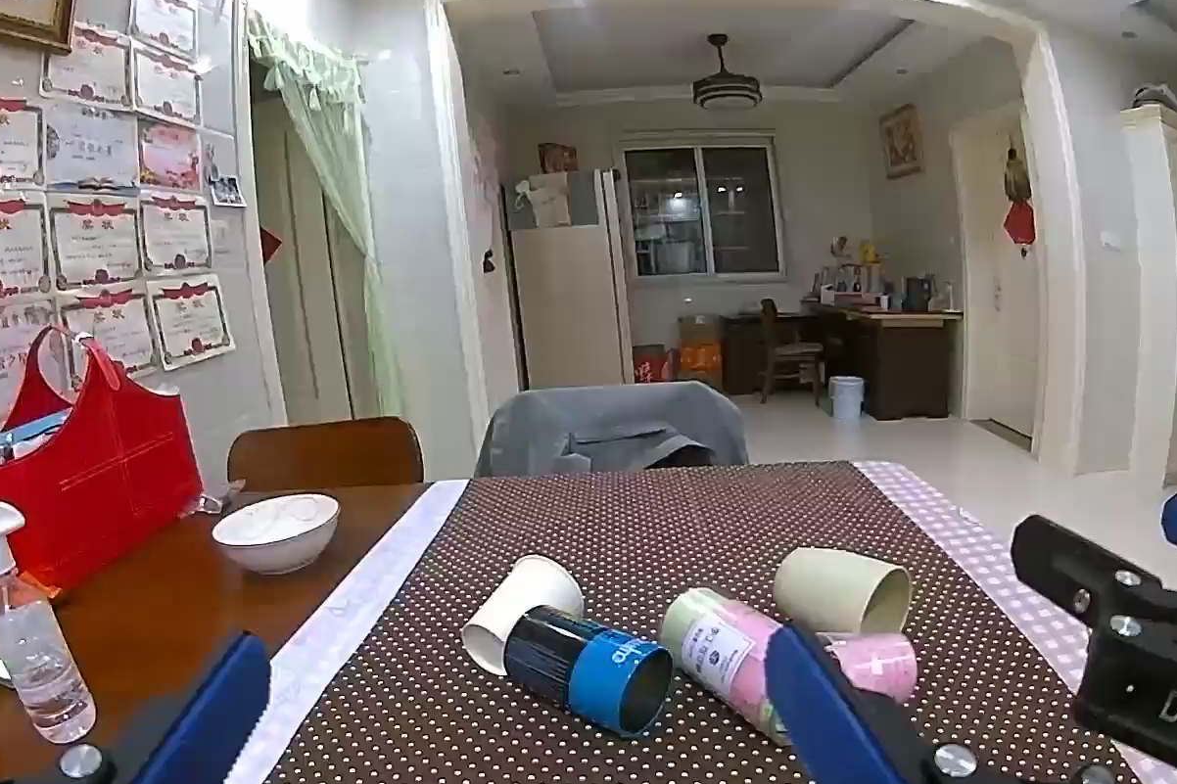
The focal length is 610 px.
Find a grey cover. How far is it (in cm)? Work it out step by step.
Position in the image: (604, 427)
Edges: (486, 435), (741, 421)
Size in the image = √((741 - 486)² + (435 - 421)²) = 255 px
True size ≈ 49.2 cm
Depth = focal length · true size / size in the image = 610 · 49.2 / 255 = 117.7 cm
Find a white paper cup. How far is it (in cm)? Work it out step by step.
Position in the image: (534, 581)
Edges: (466, 650), (569, 574)
Size in the image = √((569 - 466)² + (650 - 574)²) = 128 px
True size ≈ 10.5 cm
Depth = focal length · true size / size in the image = 610 · 10.5 / 128 = 50.0 cm
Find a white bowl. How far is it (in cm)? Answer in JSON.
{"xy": [261, 546], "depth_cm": 64.9}
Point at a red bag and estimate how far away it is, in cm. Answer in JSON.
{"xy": [115, 475], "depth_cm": 78.5}
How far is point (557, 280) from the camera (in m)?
3.883
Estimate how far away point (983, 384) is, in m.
3.175
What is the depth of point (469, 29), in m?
2.738
